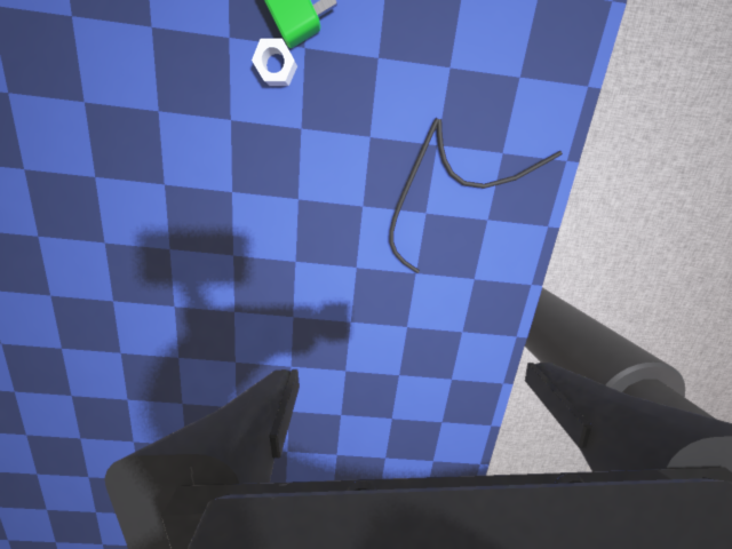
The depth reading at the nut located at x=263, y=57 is 8.9in.
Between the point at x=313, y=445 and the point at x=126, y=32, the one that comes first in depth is the point at x=126, y=32.
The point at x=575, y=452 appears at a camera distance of 61.1in.
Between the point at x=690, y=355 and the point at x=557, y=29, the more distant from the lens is the point at x=690, y=355.
